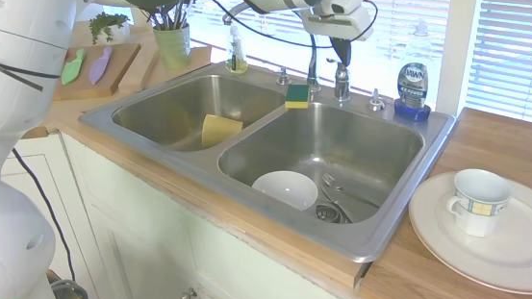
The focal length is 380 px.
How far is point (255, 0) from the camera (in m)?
0.78
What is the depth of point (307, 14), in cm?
93.5
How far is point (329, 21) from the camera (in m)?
0.90
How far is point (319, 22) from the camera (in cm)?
92.0
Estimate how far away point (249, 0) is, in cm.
78.4
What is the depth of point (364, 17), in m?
0.83
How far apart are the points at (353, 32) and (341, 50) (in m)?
0.10
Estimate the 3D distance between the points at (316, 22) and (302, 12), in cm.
4.8
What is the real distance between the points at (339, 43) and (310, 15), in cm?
9.9
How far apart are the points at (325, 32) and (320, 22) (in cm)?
2.7
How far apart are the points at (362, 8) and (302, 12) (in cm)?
17.2
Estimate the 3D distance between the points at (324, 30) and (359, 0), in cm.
13.4
